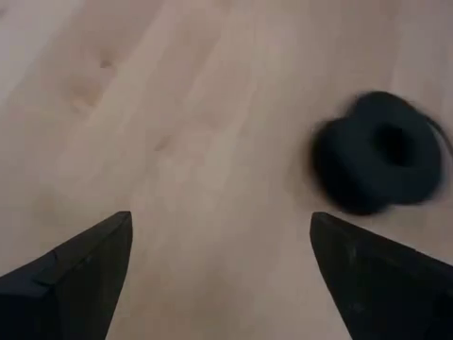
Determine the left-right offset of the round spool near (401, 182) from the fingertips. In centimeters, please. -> 11.5 centimeters right
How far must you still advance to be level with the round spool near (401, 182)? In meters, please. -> roughly 0.073 meters
